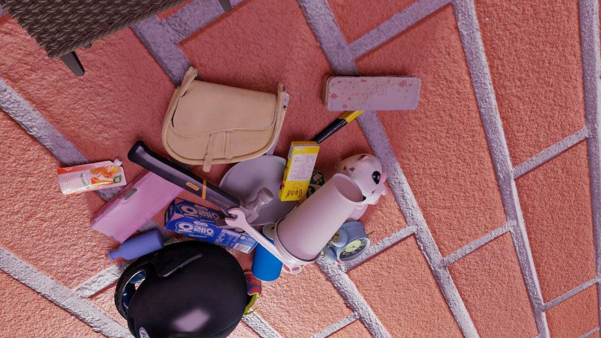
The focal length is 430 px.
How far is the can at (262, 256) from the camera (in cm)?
111.0
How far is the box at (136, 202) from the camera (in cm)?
95.1
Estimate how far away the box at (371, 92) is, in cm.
93.2
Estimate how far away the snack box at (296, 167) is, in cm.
97.3
